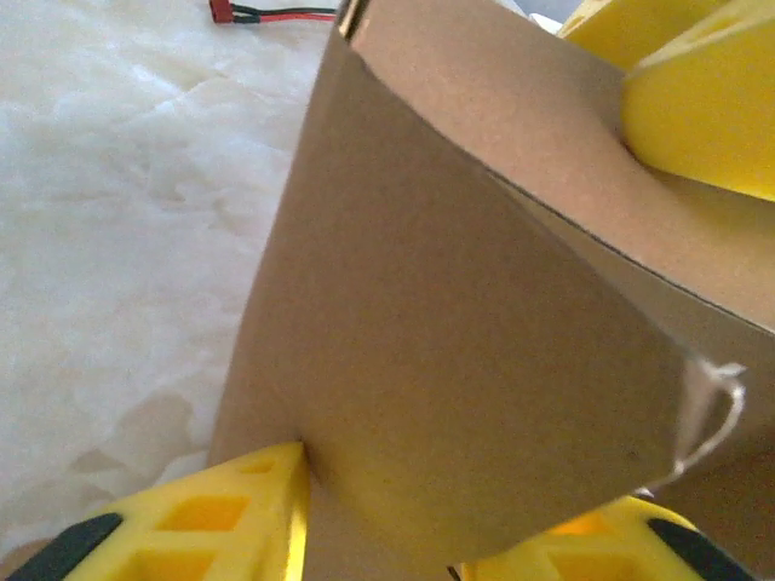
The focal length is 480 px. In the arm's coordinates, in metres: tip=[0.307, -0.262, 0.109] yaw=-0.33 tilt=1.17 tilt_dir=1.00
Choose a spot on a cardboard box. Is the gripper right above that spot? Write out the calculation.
Cardboard box: pixel (493, 308)
Spot straight below the gripper: (246, 541)
Gap right in the image ≈ -0.017 m, ignoring height (the point only appears right of the landing spot because of the viewpoint)
Gap up in the image ≈ 0.000 m
Image right, in the arm's axes = (cos(yaw), sin(yaw)) = (cos(-0.33), sin(-0.33)) = (0.946, -0.324)
Image up, in the arm's axes = (-sin(yaw), cos(yaw)) = (0.324, 0.946)
Move = gap right * image right + gap up * image up = -0.017 * (0.946, -0.324) + 0.000 * (0.324, 0.946) = (-0.016, 0.006) m
Goal = tip + move = (0.307, -0.262) + (-0.016, 0.006) = (0.291, -0.256) m
Distance to move = sqrt((-0.016)^2 + 0.006^2) = 0.017 m
Lined up (within 0.02 m)? 0.017 < 0.02, so yes
